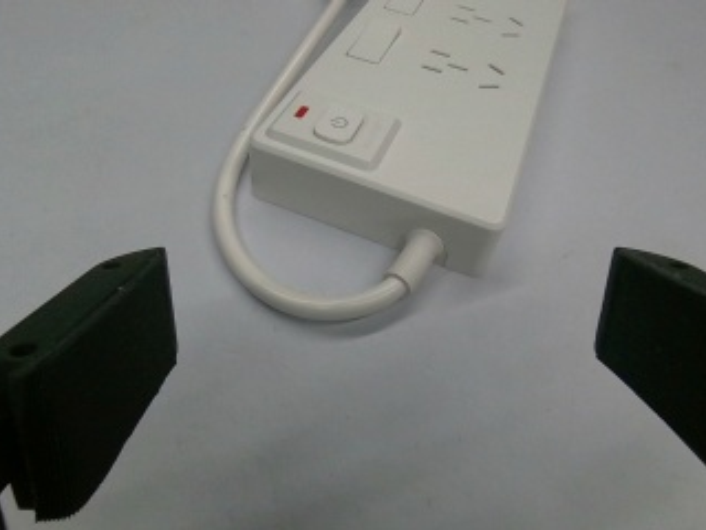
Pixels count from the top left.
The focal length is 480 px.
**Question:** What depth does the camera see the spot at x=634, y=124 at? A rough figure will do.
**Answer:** Somewhere near 22 centimeters.

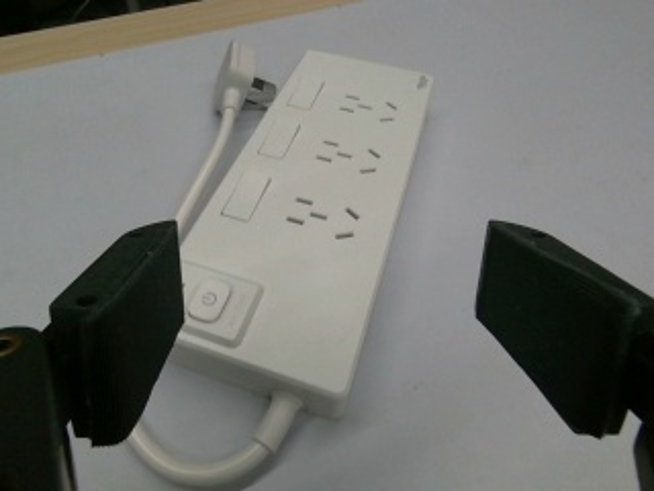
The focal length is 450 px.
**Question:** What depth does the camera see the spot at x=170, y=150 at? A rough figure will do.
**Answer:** Somewhere near 26 centimeters.

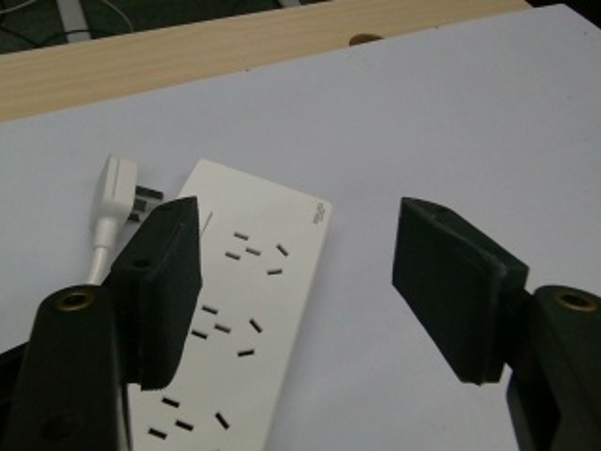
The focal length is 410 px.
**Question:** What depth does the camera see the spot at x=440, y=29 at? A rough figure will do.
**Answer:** Somewhere near 40 centimeters.

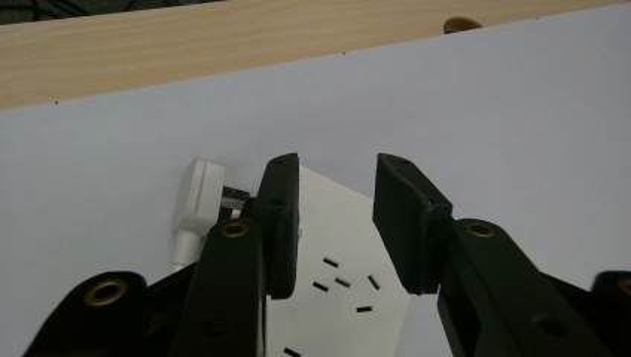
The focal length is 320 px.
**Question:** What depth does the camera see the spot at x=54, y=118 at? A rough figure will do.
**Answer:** Somewhere near 20 centimeters.

